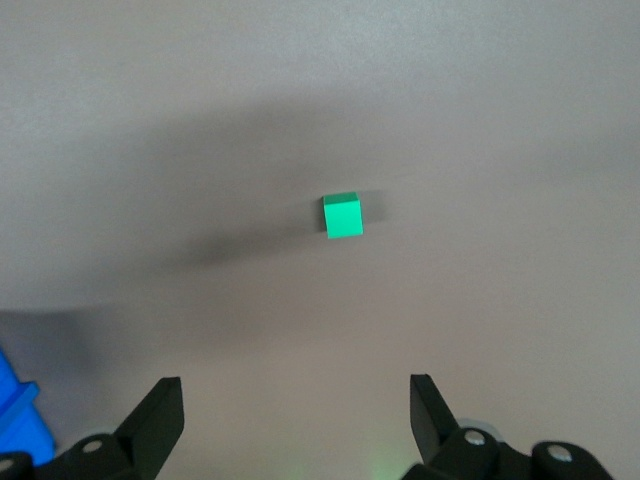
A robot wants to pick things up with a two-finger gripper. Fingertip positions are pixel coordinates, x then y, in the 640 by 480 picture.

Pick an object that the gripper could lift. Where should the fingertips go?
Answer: [[315, 215], [369, 208]]

